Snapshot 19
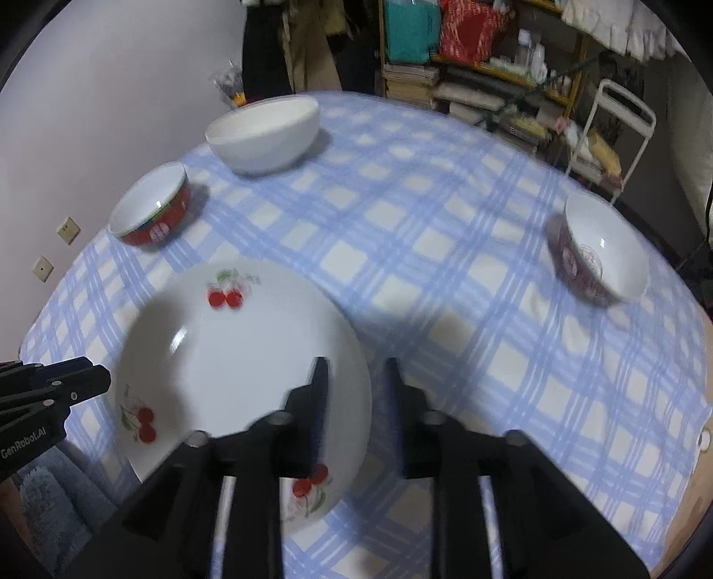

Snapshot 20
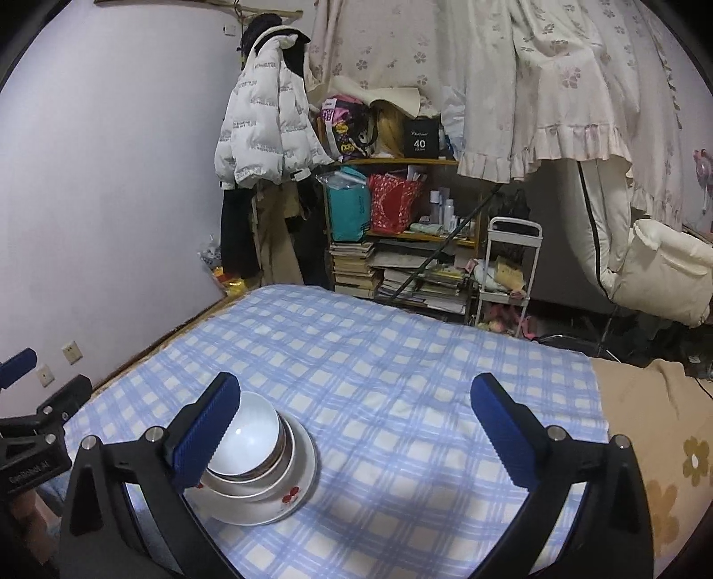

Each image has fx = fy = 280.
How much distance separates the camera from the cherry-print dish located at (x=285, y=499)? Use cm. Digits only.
25.2
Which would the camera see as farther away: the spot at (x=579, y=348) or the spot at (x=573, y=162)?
spot at (x=579, y=348)
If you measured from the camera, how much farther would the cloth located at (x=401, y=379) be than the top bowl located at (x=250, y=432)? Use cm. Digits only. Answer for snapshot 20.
17.8
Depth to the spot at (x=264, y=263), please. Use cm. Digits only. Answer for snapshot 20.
131.7
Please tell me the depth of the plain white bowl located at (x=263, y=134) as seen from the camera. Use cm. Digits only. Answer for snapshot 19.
21.5
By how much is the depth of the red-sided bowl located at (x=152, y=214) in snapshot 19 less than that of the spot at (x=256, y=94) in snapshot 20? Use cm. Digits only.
60.3
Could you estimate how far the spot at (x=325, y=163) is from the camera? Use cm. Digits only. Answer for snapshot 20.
107.5
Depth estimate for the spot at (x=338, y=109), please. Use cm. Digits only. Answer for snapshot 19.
37.2
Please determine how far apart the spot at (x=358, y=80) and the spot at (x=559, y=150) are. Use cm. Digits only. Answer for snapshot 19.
80.7
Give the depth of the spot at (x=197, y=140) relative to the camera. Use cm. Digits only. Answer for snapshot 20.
108.2
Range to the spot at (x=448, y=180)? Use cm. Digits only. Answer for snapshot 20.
116.3
